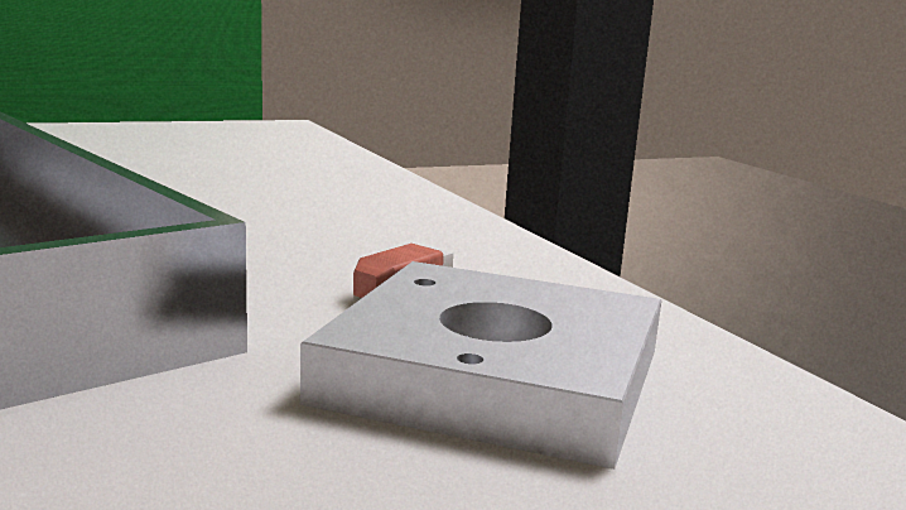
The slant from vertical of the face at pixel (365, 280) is 1 degree.
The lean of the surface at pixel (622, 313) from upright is 90 degrees.
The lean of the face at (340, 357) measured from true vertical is 1 degree.
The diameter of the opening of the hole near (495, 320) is 0.03 meters.
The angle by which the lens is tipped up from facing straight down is 74 degrees.
